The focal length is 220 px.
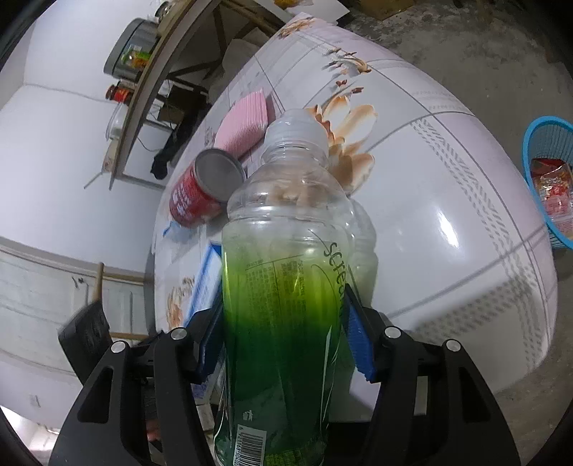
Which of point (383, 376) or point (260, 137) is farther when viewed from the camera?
point (260, 137)

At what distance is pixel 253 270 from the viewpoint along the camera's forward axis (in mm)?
96

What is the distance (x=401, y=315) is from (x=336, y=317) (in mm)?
36

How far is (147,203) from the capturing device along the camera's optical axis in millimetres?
1533

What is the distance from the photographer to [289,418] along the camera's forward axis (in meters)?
0.08

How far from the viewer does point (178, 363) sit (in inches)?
2.40

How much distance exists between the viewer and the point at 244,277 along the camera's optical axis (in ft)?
0.32

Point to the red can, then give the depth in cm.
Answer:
(197, 196), 19.4 cm

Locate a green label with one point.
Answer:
(280, 334)

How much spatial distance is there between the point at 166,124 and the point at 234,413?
184.5 cm

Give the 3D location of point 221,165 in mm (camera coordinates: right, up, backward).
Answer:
(-62, 71, -206)

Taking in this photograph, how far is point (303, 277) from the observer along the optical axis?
0.308 ft

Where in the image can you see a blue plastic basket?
(552, 179)

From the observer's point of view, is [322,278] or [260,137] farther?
[260,137]

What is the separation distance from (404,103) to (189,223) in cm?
23.4

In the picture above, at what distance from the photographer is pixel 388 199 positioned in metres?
0.11

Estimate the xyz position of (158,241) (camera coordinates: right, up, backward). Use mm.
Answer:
(-382, -14, -601)

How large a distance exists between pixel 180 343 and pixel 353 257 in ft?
0.33

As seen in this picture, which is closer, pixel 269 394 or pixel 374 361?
pixel 374 361

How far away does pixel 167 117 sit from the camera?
52.12 inches
